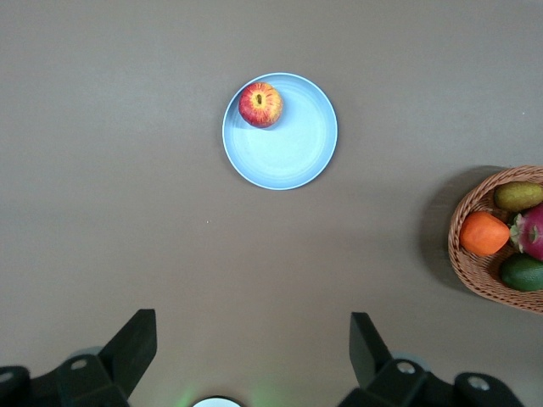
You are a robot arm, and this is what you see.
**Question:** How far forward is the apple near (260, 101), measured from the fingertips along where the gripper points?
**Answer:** ~15.0 in.

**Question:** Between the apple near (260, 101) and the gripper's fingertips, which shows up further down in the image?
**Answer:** The gripper's fingertips.

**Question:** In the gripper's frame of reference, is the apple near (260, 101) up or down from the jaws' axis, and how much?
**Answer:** 7.8 in up.

